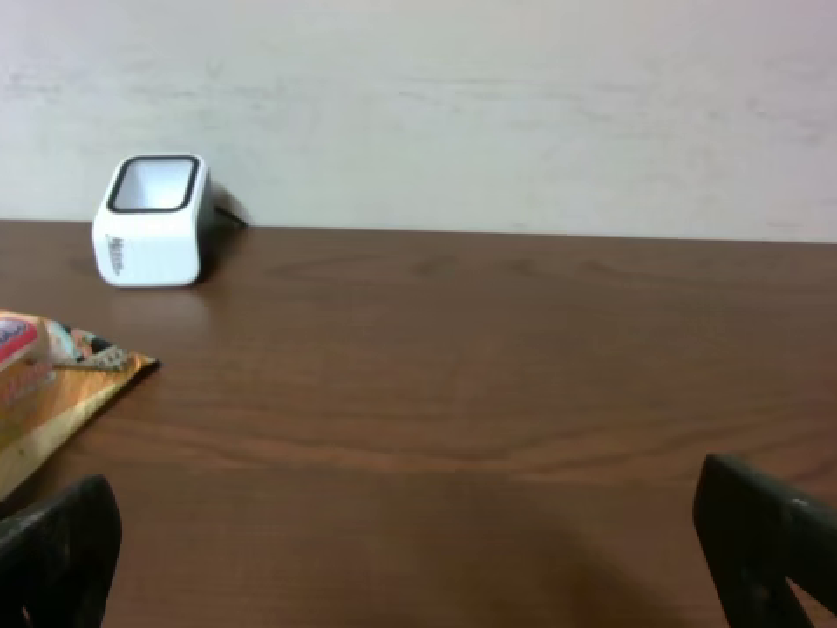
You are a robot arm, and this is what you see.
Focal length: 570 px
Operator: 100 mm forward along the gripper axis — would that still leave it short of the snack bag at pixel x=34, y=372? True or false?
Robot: true
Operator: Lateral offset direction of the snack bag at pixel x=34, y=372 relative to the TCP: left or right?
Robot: The snack bag at pixel x=34, y=372? left.
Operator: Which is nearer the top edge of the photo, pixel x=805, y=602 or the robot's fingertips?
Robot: The robot's fingertips are closer to the top edge than pixel x=805, y=602.
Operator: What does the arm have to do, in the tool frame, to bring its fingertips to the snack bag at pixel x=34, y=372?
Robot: It's 199 mm to the left, 87 mm down and 193 mm forward.
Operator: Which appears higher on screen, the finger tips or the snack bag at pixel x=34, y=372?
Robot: In the picture, the snack bag at pixel x=34, y=372 appears higher than the finger tips.
